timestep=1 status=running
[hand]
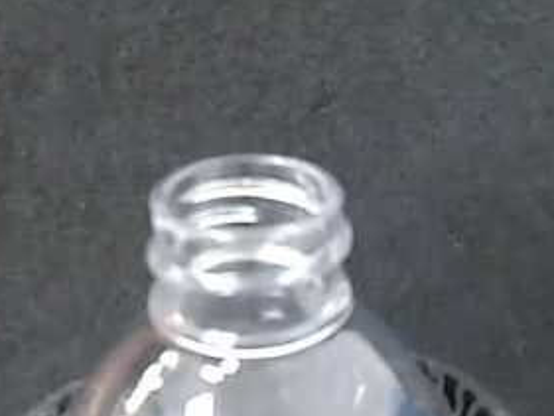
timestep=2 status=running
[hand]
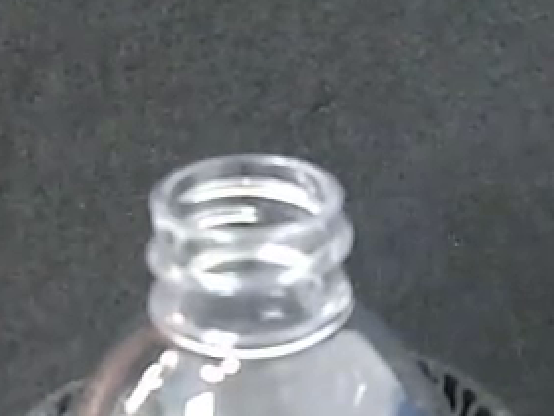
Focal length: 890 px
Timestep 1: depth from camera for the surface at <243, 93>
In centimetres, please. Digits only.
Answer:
22.7
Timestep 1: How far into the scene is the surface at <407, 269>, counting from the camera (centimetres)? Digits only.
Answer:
20.9
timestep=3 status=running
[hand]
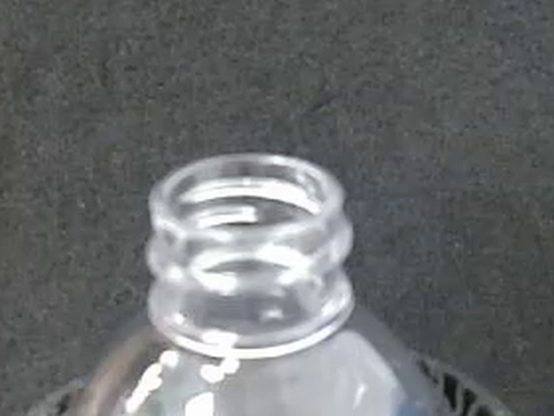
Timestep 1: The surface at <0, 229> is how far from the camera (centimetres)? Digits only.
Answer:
21.2
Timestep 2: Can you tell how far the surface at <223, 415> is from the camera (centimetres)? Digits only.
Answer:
11.6
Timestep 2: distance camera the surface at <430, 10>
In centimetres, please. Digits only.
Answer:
23.7
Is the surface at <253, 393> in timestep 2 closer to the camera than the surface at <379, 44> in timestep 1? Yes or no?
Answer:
yes
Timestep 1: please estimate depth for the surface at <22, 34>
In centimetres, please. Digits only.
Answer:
23.3
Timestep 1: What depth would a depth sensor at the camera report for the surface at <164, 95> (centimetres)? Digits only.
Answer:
22.7
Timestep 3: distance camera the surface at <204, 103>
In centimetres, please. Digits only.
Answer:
22.6
